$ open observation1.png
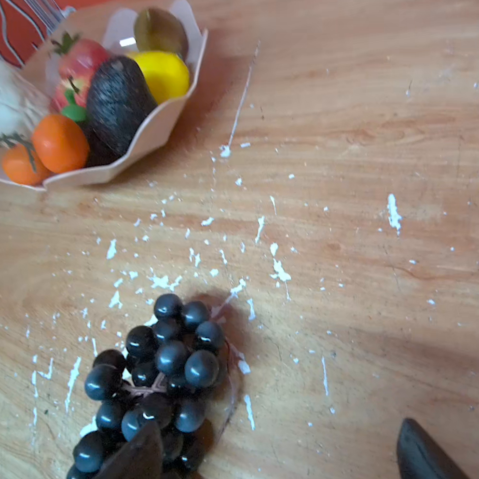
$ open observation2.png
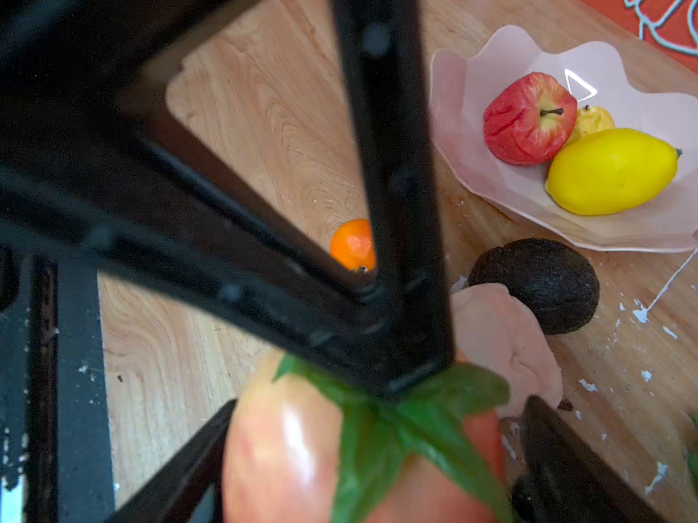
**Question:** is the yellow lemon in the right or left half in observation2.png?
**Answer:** right

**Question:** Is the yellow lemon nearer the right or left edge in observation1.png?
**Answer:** left

